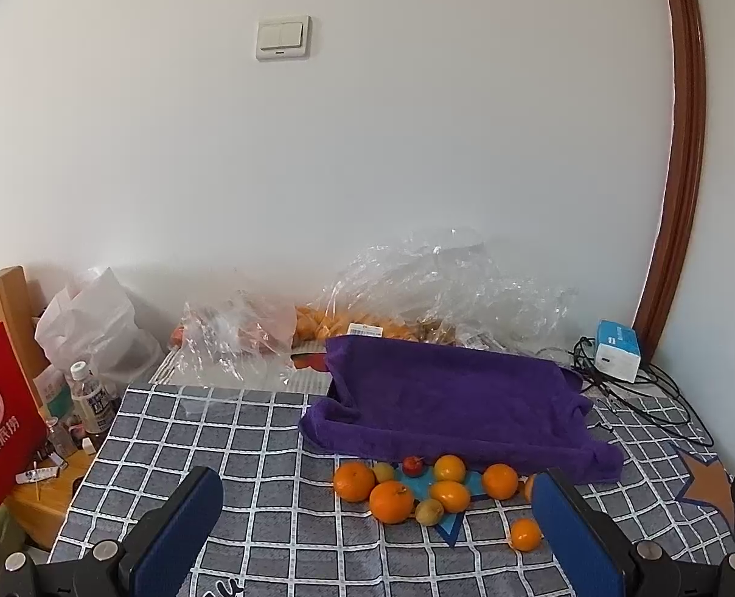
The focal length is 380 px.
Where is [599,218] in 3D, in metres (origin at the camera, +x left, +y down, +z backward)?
(-0.454, -0.178, -0.634)

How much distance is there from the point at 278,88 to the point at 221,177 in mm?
183

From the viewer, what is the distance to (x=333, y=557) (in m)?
0.27

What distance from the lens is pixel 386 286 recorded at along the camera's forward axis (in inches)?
24.98

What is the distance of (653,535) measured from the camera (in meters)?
0.26

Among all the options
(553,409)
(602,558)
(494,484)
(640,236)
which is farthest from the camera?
(640,236)

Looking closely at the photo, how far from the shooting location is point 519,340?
2.049 ft

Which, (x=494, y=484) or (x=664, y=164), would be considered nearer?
(x=494, y=484)

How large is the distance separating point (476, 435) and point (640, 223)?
0.60 m

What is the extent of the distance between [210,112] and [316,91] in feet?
0.61

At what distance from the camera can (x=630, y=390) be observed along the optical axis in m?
0.53

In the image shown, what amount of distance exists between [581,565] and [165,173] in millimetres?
739

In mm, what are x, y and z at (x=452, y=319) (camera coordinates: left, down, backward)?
(-142, 33, -614)

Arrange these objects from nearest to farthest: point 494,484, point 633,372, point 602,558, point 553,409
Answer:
point 602,558 → point 494,484 → point 553,409 → point 633,372

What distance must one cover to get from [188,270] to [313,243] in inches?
9.78

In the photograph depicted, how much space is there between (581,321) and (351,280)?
49.4cm

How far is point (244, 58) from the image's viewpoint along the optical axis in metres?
0.52

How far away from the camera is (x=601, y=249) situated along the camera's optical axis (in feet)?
2.15

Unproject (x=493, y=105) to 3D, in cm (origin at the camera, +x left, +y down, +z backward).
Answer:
(-21.2, -34.5, -56.6)

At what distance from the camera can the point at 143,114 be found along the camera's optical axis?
1.784ft

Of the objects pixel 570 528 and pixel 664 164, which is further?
pixel 664 164

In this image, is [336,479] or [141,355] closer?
[336,479]

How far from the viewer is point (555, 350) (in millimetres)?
619
